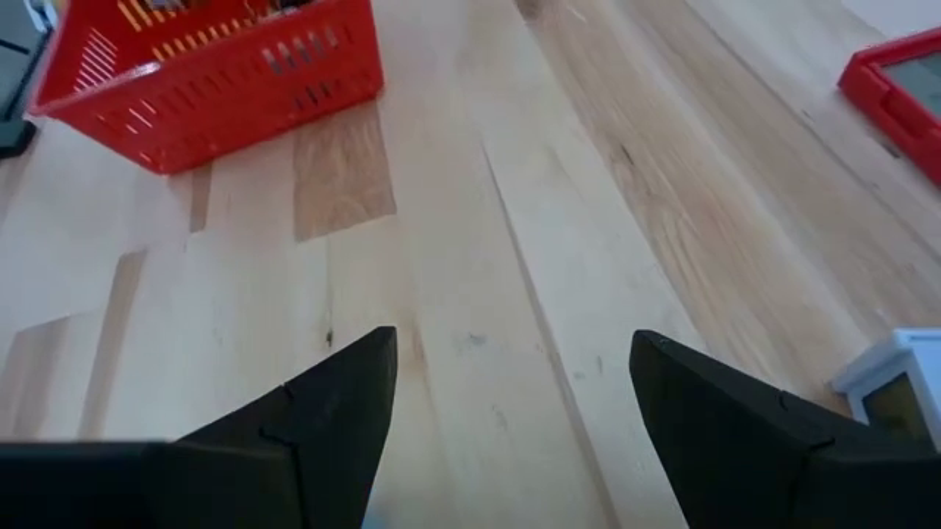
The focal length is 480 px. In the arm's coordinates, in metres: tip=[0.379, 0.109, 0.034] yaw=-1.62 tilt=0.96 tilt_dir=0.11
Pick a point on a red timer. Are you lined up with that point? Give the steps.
Red timer: at (890, 81)
Where the gripper would land if lowered straight down: (540, 410)
Offset right in the image ≈ 0.134 m
Offset up in the image ≈ 0.106 m
Image right, in the arm's axes = (cos(yaw), sin(yaw)) = (cos(-1.62), sin(-1.62)) = (-0.049, -0.999)
Image up, in the arm's axes = (-sin(yaw), cos(yaw)) = (0.999, -0.049)
Move = offset right × image right + offset up × image up = 0.134 × (-0.049, -0.999) + 0.106 × (0.999, -0.049) = (0.099, -0.139) m
New position = tip + move = (0.379, 0.109) + (0.099, -0.139) = (0.478, -0.030) m
Length of the move = √(0.099² + (-0.139)²) = 0.171 m
Lined up (within 0.02 m)? 0.171 ≥ 0.02, so no
